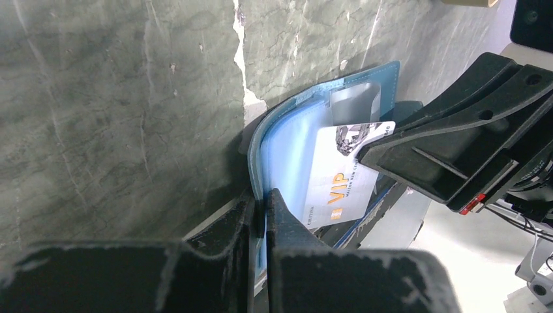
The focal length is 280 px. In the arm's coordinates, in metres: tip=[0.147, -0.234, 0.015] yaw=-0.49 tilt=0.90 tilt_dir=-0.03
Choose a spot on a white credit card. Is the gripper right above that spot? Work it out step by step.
White credit card: at (341, 186)
Spot straight below the gripper: (248, 182)
Gap right in the image ~ 0.061 m
Gap up in the image ~ -0.023 m
Image right, in the arm's axes = (cos(yaw), sin(yaw)) = (cos(-0.49), sin(-0.49)) = (0.882, -0.471)
Image up, in the arm's axes = (-sin(yaw), cos(yaw)) = (0.471, 0.882)
Move = gap right * image right + gap up * image up = 0.061 * (0.882, -0.471) + (-0.023) * (0.471, 0.882) = (0.043, -0.049) m
Target = tip + move = (0.147, -0.234) + (0.043, -0.049) = (0.190, -0.283) m
Length of the move = sqrt(0.043**2 + (-0.049)**2) = 0.065 m
Lined up (within 0.02 m)? 0.065 >= 0.02, so no
